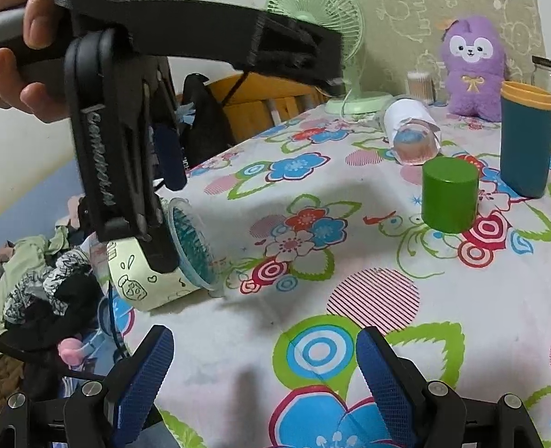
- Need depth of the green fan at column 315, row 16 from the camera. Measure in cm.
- 44.0 centimeters
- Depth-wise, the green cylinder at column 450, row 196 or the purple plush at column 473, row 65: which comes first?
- the green cylinder
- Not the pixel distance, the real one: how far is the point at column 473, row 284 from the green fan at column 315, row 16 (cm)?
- 52.2 centimeters
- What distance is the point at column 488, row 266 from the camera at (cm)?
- 16.2 centimeters
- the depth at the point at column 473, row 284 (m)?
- 0.155 meters
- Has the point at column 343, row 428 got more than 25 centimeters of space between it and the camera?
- no
